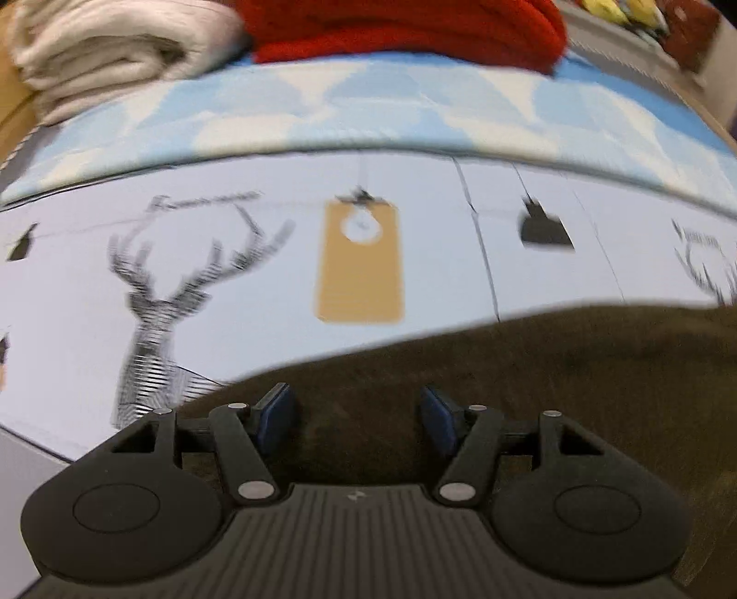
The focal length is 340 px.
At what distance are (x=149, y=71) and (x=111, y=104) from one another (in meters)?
0.103

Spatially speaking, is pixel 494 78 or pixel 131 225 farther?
pixel 494 78

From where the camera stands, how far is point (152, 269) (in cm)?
25.1

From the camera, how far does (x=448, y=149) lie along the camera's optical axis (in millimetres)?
332

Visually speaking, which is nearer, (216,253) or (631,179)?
(216,253)

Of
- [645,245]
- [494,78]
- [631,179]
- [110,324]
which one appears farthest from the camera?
[494,78]

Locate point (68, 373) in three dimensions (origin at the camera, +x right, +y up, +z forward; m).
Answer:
(-0.238, -0.054, 0.201)

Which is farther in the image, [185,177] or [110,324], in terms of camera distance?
[185,177]

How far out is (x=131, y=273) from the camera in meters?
0.250

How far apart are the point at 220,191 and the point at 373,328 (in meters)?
0.201

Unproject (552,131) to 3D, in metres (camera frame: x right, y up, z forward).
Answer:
(0.259, 0.237, 0.362)

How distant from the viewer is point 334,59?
45.4cm

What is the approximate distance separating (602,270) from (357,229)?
0.226 meters

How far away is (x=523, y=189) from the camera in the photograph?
0.993 ft

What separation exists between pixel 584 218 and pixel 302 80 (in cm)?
41.7

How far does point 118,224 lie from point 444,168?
338mm

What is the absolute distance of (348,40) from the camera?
43.9 cm

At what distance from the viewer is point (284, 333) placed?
0.735 ft

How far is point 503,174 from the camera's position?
12.34 inches

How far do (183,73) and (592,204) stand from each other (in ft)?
2.047

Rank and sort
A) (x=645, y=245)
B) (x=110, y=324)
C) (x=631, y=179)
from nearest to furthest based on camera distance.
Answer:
(x=110, y=324) → (x=645, y=245) → (x=631, y=179)

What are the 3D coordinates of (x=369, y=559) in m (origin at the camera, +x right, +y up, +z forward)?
(0.002, -0.040, 0.044)

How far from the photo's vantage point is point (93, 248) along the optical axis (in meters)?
0.266
